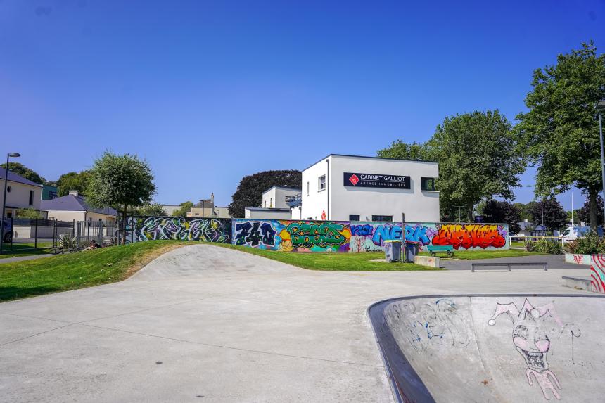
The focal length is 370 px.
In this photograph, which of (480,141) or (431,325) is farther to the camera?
(480,141)

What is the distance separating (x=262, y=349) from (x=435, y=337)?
4.35 metres

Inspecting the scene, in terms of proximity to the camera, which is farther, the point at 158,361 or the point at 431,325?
the point at 431,325

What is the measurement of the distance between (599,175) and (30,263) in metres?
41.8

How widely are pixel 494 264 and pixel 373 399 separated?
1662 cm

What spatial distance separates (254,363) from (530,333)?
279 inches

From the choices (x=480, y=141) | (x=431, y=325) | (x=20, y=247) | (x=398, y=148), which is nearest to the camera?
(x=431, y=325)

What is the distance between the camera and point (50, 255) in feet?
78.3

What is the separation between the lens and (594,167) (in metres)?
31.7

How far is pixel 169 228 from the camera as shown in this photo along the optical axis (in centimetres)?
2686

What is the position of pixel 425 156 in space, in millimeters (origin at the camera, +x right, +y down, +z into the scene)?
(19714, -7230, 59469)

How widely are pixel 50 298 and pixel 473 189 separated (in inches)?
1958

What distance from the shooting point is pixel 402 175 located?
35125 mm

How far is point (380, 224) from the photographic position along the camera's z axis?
102ft

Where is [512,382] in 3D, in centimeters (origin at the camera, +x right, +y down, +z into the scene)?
(439, 378, 774)

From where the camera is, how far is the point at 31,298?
9117 millimetres

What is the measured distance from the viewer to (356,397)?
3.54 meters

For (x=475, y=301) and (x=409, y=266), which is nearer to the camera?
(x=475, y=301)

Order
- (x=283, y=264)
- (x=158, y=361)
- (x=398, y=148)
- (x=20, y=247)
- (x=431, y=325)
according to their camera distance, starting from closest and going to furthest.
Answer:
(x=158, y=361) < (x=431, y=325) < (x=283, y=264) < (x=20, y=247) < (x=398, y=148)

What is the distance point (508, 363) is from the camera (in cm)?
795

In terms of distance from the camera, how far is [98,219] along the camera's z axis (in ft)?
211

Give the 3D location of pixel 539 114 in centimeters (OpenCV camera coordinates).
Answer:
(2331, -852, 3647)

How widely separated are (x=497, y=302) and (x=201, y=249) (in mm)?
12707
